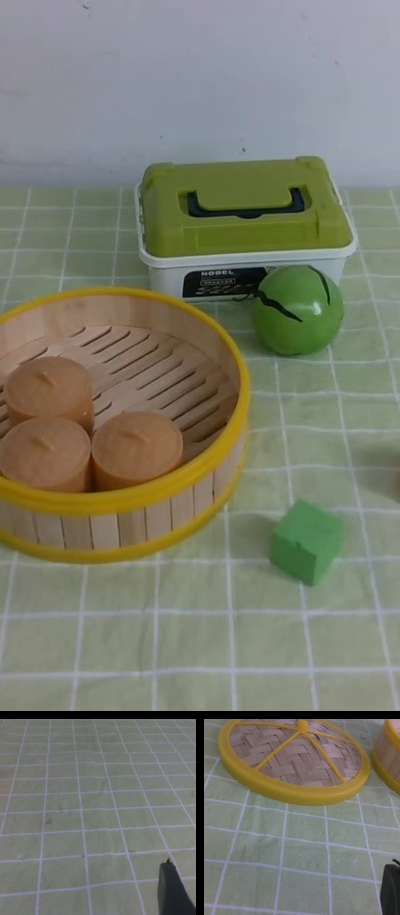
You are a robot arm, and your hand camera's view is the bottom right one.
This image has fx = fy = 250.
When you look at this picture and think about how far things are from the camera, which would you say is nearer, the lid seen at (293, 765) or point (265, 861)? Point (265, 861)
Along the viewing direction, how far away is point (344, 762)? About 343 millimetres
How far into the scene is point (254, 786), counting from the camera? About 290 millimetres
